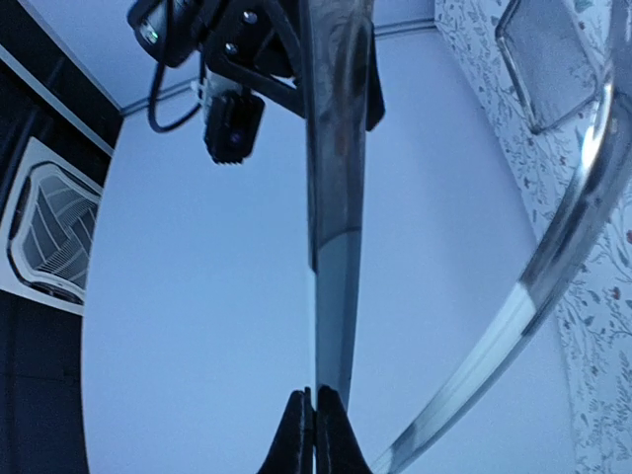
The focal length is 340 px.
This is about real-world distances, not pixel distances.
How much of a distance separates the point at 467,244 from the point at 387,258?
139mm

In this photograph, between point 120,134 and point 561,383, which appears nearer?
point 561,383

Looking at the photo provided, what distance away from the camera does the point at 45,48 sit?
155.4cm

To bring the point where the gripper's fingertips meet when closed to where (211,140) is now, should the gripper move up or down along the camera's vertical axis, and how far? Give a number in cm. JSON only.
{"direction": "up", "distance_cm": 11.8}

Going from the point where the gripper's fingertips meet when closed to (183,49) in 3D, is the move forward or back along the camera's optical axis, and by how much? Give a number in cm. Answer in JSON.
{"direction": "forward", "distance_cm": 13.9}

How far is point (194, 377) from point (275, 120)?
560 mm

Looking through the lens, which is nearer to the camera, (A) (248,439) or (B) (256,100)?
(B) (256,100)

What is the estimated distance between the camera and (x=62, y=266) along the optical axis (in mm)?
1575

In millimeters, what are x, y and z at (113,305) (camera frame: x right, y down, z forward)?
(-443, 161, 644)

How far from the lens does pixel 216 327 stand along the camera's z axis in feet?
1.887

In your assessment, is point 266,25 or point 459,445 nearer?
point 266,25

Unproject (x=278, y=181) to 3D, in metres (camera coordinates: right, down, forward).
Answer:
(-0.068, -0.102, 0.661)

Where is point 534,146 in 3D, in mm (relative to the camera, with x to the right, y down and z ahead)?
(335, -130, 424)

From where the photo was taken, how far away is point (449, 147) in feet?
1.963

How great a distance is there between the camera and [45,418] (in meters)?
1.585

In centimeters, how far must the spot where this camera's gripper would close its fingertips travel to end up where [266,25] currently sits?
17.3

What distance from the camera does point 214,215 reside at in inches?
26.22

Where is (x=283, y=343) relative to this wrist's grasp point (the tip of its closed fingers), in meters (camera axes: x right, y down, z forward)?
(-0.049, 0.131, 0.444)

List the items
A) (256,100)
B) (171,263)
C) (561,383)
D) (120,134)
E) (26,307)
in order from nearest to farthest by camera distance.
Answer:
(256,100) < (561,383) < (171,263) < (120,134) < (26,307)

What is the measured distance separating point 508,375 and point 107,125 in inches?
115.82

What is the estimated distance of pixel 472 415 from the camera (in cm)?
42.2

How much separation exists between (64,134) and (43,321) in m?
1.336

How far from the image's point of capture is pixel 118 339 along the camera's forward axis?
608 mm

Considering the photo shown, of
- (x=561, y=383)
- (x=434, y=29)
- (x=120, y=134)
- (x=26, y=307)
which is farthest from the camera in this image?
(x=26, y=307)

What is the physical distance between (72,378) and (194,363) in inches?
91.15

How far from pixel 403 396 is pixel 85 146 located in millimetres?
2577

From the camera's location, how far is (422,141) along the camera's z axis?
61.8cm
